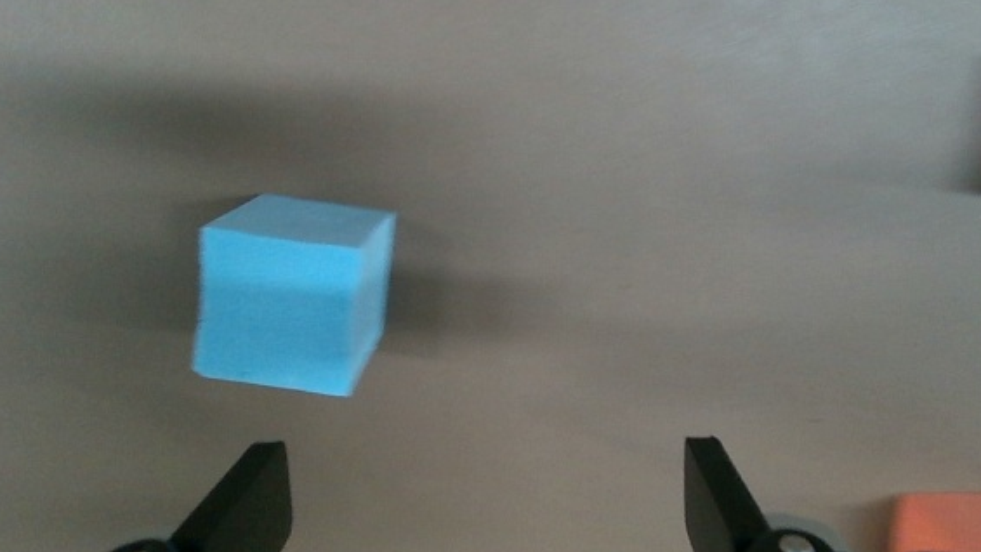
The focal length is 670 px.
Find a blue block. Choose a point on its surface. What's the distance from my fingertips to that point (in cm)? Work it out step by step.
Where the fingertips would meet: at (487, 452), depth ≈ 16.4 cm
Blue block: at (294, 269), depth ≈ 24.7 cm
Forward = object depth - fingertip depth = 24.7 - 16.4 = 8.3 cm
Right of the fingertips ≈ -7.7 cm
Down from the fingertips ≈ -3.7 cm
Straight-line distance = √(forward² + right² + down²) = √(8.3² + (-7.7)² + (-3.7)²) = 11.9 cm
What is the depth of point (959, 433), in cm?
32.7
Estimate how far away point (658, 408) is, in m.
0.323
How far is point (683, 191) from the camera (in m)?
0.301
